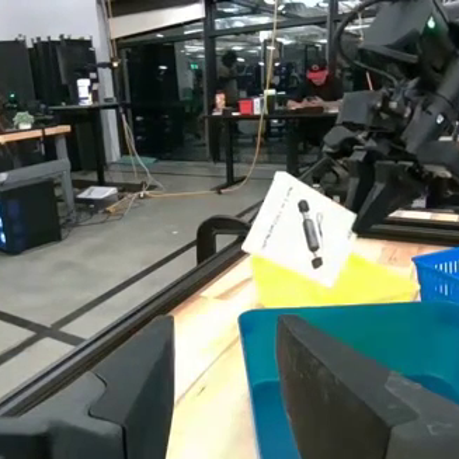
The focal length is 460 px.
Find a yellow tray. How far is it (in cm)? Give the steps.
Location: (368, 285)
Endpoints: (254, 281), (412, 279)
Span in pixels = sqrt((412 - 254)^2 + (281 - 279)^2) = 158 px
True span: about 17.3 cm
Depth = focal length * true span / span in pixels = 460 * 17.3 / 158 = 50.4 cm
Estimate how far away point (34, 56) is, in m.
3.464
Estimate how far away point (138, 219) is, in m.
3.830
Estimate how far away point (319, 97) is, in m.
3.652
